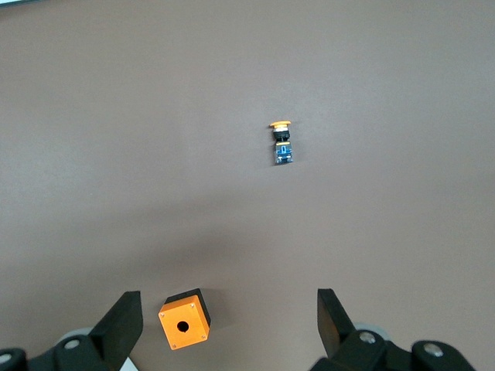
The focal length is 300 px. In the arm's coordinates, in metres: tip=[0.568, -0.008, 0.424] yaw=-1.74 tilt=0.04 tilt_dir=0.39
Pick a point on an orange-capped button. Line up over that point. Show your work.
Orange-capped button: at (281, 143)
Where the gripper would land: (246, 198)
Error right in the picture: about 0.066 m
Error up in the picture: about 0.105 m
Picture right, in the arm's axes = (cos(yaw), sin(yaw)) = (cos(-1.74), sin(-1.74)) = (-0.168, -0.986)
Picture up, in the arm's axes = (-sin(yaw), cos(yaw)) = (0.986, -0.168)
Move = error right * picture right + error up * picture up = 0.066 * (-0.168, -0.986) + 0.105 * (0.986, -0.168) = (0.092, -0.083) m
Goal = tip + move = (0.568, -0.008) + (0.092, -0.083) = (0.660, -0.091) m
Distance to move = sqrt(0.092^2 + (-0.083)^2) = 0.124 m
Lined up before moving (within 0.02 m)? 0.124 >= 0.02, so no
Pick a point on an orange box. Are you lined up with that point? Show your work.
Orange box: at (185, 319)
Where the gripper would land: (246, 198)
Error right in the picture: about -0.115 m
Error up in the picture: about -0.217 m
Picture right, in the arm's axes = (cos(yaw), sin(yaw)) = (cos(-1.74), sin(-1.74)) = (-0.168, -0.986)
Picture up, in the arm's axes = (-sin(yaw), cos(yaw)) = (0.986, -0.168)
Move = error right * picture right + error up * picture up = -0.115 * (-0.168, -0.986) + (-0.217) * (0.986, -0.168) = (-0.195, 0.150) m
Goal = tip + move = (0.568, -0.008) + (-0.195, 0.150) = (0.373, 0.142) m
Distance to move = sqrt((-0.195)^2 + 0.150^2) = 0.246 m
Lined up (within 0.02 m)? 0.246 >= 0.02, so no
